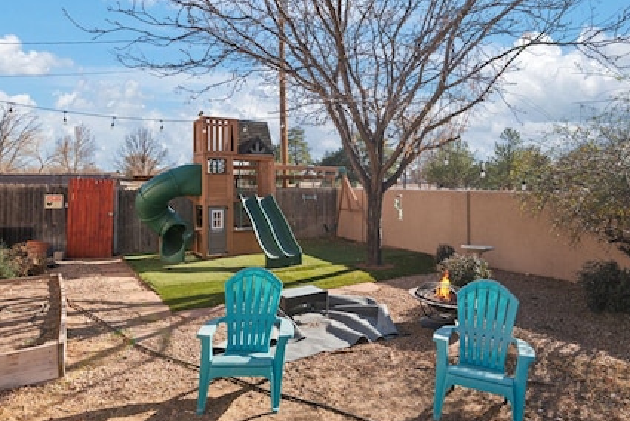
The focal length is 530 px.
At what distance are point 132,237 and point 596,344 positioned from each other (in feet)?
34.1

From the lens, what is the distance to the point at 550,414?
367 centimetres

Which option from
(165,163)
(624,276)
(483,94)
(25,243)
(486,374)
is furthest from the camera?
(165,163)

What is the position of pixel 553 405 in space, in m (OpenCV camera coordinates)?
(1.73, 1.41, 3.80)

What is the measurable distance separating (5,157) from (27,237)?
23.2 metres

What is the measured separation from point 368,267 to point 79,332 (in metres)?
5.17

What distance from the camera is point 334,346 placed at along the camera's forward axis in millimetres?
5248

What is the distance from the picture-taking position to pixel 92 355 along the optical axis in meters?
5.16

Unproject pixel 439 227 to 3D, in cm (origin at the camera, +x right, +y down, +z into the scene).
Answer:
(262, 35, 1104)

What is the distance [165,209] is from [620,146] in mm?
8959

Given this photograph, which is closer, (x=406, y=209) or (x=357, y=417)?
(x=357, y=417)

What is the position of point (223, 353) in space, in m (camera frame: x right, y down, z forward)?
(-0.72, 1.14, 4.39)

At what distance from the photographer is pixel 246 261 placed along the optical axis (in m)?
10.8

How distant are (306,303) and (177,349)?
1.52 m

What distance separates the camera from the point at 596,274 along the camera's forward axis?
6.38 metres

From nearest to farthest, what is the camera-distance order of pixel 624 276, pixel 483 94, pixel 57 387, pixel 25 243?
pixel 57 387, pixel 624 276, pixel 483 94, pixel 25 243

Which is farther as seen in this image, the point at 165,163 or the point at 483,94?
the point at 165,163

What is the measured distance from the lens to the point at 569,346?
5.13m

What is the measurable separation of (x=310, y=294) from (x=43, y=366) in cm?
279

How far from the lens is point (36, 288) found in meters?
8.15

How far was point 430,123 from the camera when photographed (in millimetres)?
9177

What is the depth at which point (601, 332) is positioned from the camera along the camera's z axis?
18.5 feet

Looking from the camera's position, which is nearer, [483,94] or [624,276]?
[624,276]
